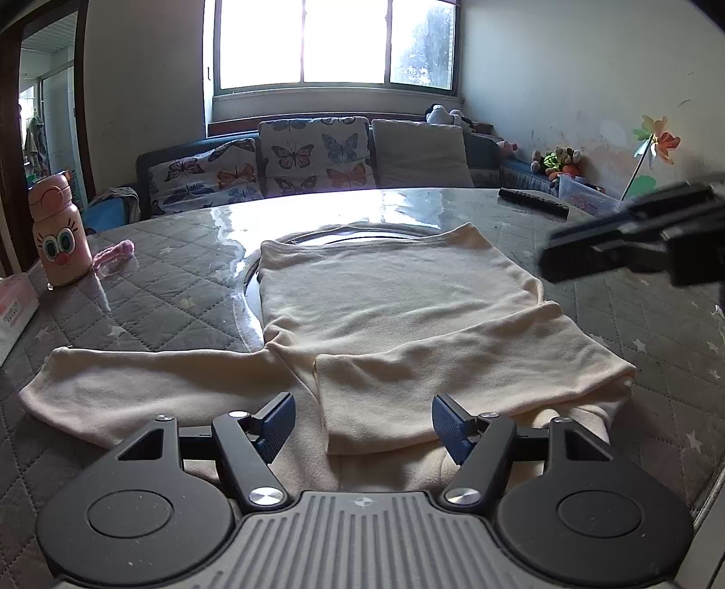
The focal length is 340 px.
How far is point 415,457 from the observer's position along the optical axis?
0.539ft

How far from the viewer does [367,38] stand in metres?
2.08

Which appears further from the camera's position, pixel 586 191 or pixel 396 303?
pixel 586 191

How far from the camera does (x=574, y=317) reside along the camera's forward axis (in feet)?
0.98

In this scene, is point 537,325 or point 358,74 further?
point 358,74

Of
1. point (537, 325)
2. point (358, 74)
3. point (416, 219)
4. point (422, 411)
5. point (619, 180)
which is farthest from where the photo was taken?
point (358, 74)

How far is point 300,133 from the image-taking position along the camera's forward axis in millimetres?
1587

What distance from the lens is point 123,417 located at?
0.17 m

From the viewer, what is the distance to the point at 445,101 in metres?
2.48

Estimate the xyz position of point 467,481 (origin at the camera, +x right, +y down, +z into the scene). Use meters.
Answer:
(0.022, 0.036, 0.067)

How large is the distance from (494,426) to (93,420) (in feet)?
0.79

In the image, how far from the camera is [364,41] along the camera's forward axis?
2095mm

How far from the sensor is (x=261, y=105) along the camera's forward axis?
2.06m

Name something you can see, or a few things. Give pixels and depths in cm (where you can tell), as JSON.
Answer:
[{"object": "tissue pack", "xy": [14, 312]}, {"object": "pink cartoon bottle", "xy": [57, 235]}, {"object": "black remote", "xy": [535, 201], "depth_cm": 63.6}, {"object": "pink strap", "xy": [116, 256], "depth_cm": 37.7}, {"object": "quilted table", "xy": [172, 281], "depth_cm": 33.3}]

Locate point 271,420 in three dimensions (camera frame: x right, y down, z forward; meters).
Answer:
(-0.031, 0.034, 0.105)

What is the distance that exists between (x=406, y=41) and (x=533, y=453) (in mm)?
3212

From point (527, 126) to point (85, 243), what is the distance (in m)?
2.53

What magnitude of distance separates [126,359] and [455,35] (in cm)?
336.9
